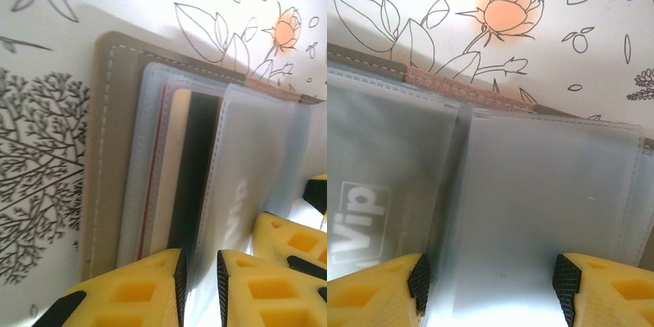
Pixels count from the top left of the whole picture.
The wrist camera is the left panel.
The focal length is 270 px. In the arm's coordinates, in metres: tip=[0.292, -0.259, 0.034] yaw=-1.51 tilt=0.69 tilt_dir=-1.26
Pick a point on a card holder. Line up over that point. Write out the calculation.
Card holder: pixel (113, 157)
Going straight down, the gripper lands at: (193, 254)
Offset right in the image: about -0.023 m
Offset up in the image: about 0.039 m
Image right, in the arm's axes = (cos(yaw), sin(yaw)) = (cos(-1.51), sin(-1.51)) = (0.061, -0.998)
Image up, in the arm's axes = (-sin(yaw), cos(yaw)) = (0.998, 0.061)
Move = offset right * image right + offset up * image up = -0.023 * (0.061, -0.998) + 0.039 * (0.998, 0.061) = (0.038, 0.025) m
Goal = tip + move = (0.292, -0.259) + (0.038, 0.025) = (0.330, -0.234) m
Length of the move = sqrt(0.038^2 + 0.025^2) = 0.045 m
Lined up before the move (within 0.02 m)? 0.045 >= 0.02, so no
